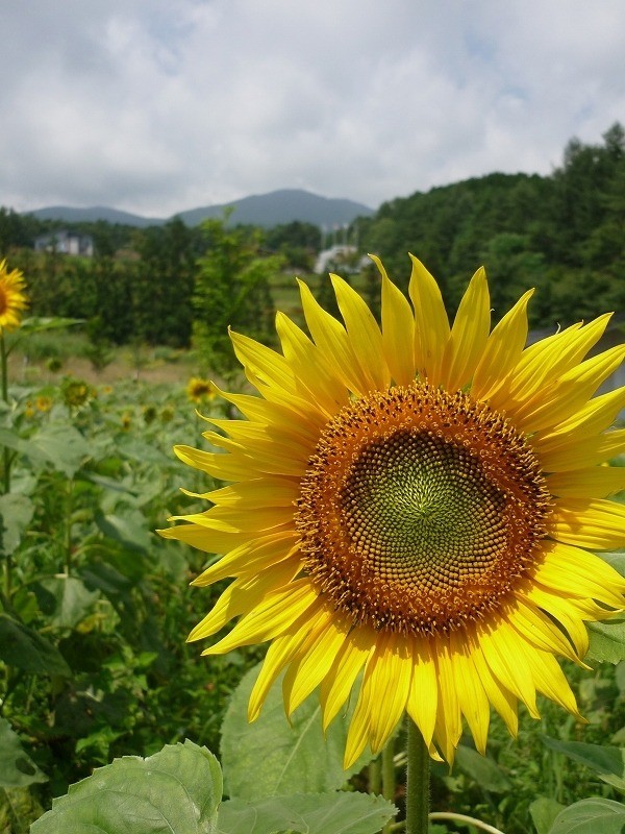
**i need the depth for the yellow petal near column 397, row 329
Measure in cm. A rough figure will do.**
~55 cm.

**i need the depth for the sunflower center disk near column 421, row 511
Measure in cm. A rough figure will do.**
~55 cm.

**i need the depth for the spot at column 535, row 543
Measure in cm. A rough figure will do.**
~55 cm.

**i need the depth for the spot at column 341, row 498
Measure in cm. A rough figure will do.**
~56 cm.

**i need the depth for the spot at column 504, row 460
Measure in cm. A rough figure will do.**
~55 cm.

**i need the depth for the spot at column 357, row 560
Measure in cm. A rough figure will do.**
~55 cm.

